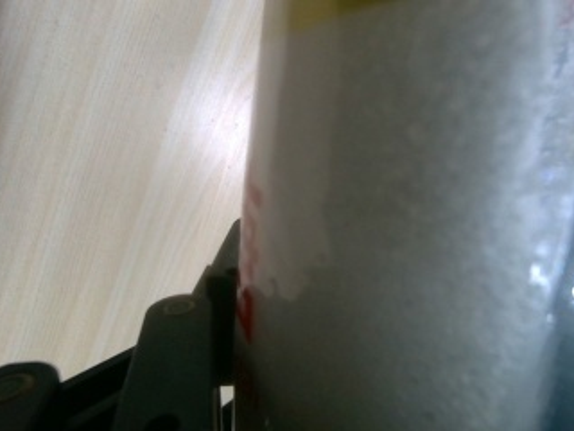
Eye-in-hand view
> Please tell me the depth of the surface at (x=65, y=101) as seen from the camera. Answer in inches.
6.7 inches
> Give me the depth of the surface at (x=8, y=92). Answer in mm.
150 millimetres
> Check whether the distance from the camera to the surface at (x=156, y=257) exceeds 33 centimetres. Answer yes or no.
no
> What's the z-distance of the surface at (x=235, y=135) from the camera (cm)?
29.1 centimetres
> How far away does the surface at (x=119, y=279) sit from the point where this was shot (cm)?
23.8 centimetres
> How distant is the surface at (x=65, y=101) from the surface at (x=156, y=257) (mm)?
120 millimetres
